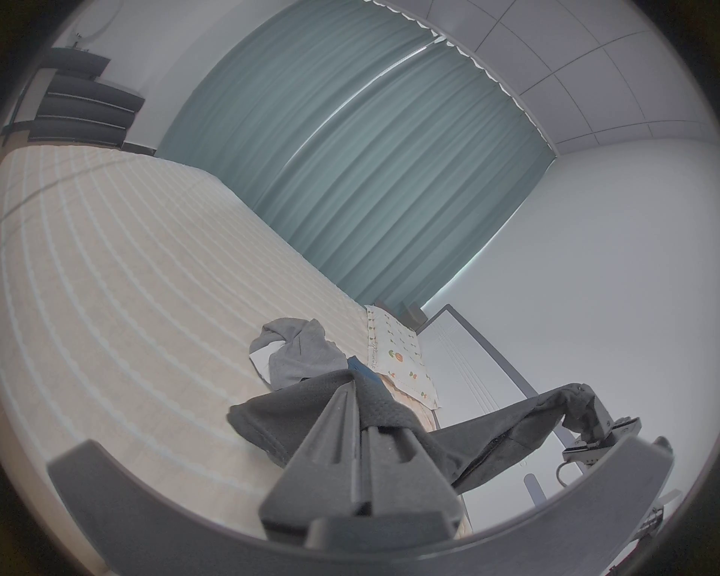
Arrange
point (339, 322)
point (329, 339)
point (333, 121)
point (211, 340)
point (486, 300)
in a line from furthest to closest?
1. point (333, 121)
2. point (486, 300)
3. point (339, 322)
4. point (329, 339)
5. point (211, 340)

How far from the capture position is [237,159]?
1.353m

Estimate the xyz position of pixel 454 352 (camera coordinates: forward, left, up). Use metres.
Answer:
(1.010, -0.546, -0.370)

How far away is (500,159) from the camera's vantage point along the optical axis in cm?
130.7

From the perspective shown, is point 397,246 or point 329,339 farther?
point 397,246

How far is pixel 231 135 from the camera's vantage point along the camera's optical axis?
4.184ft

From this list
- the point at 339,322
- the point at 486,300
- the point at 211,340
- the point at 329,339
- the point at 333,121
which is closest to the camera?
the point at 211,340

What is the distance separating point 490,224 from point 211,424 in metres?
2.083

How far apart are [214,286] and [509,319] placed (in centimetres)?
128.8

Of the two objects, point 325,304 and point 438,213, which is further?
point 438,213

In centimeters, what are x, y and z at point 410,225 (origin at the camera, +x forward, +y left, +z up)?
(152.8, -42.6, 50.8)

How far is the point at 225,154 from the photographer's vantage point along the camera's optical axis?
1.331m

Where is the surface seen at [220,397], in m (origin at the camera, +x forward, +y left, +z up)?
(0.298, 0.269, -0.214)

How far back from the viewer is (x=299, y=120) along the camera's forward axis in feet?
4.146

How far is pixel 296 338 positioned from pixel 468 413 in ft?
2.583

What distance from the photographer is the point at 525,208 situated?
1.323m

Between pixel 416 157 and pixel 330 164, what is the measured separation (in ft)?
2.263

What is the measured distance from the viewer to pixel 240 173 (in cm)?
139.2

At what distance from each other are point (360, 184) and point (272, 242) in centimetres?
84.4

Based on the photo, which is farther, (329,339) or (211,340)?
(329,339)

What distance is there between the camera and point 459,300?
135.3 cm

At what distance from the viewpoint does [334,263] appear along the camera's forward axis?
1.633 meters

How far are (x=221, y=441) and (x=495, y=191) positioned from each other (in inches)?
86.03
